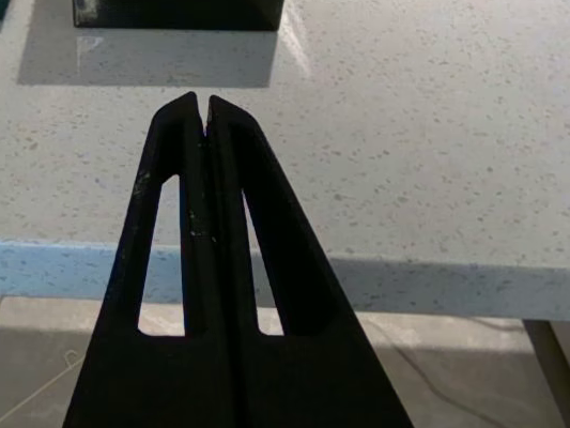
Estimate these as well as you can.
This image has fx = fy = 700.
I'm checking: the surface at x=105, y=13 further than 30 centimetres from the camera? Yes.
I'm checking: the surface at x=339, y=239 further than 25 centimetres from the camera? Yes.
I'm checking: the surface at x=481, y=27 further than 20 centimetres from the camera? Yes.
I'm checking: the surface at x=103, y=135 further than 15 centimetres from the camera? Yes.
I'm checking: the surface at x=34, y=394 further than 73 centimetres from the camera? Yes.
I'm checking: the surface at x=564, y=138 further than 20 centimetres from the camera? Yes.
